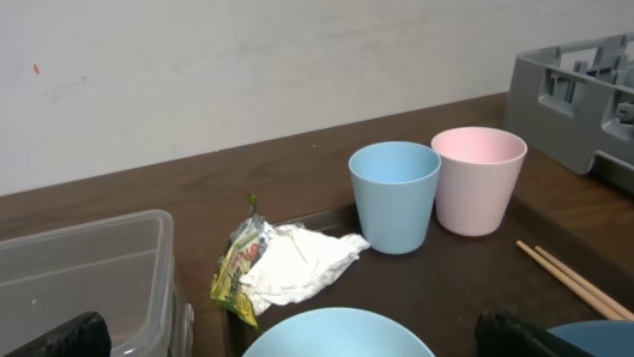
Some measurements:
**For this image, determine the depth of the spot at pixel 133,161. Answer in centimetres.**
around 58.1cm

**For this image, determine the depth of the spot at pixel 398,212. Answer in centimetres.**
around 32.0cm

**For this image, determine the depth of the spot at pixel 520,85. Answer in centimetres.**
around 52.1cm

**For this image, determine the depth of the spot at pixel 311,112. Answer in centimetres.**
around 62.0cm

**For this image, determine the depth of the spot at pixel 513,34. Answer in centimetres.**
around 65.1cm

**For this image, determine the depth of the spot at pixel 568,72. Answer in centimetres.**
around 44.5cm

